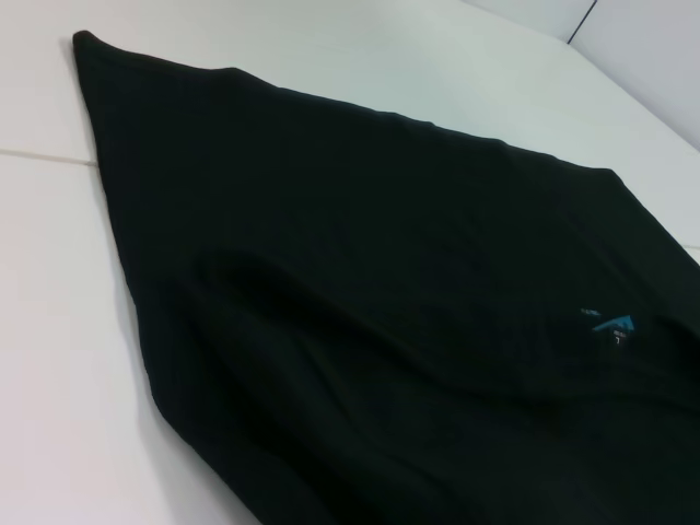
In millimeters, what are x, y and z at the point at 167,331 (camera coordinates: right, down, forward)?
(-69, 26, 265)

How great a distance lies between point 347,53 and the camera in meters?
0.621

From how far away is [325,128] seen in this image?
468 mm

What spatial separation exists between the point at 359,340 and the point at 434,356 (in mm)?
43

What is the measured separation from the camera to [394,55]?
26.67 inches

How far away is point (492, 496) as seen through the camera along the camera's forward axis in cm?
26.4

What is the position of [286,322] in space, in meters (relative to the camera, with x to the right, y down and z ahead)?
(-0.025, 0.024, 0.294)

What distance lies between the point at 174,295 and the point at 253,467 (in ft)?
0.271

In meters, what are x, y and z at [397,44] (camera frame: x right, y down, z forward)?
(0.058, -0.236, 0.709)

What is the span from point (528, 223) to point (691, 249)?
0.751 feet

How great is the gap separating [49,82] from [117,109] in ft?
0.125

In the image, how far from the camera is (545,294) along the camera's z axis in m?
0.429

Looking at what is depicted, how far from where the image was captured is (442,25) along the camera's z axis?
2.809 ft

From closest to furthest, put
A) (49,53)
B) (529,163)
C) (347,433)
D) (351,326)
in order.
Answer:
(347,433) < (351,326) < (49,53) < (529,163)

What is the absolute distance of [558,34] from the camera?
44.00 inches

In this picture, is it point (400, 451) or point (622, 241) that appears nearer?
point (400, 451)

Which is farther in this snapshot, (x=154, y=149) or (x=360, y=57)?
(x=360, y=57)

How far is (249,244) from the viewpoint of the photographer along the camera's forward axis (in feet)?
1.075

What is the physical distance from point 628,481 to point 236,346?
0.654 ft

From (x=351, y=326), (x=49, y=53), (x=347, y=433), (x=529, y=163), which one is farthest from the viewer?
(x=529, y=163)

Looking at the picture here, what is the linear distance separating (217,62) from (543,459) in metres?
0.345

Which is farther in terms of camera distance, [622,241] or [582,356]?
[622,241]

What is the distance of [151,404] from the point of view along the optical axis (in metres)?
0.239
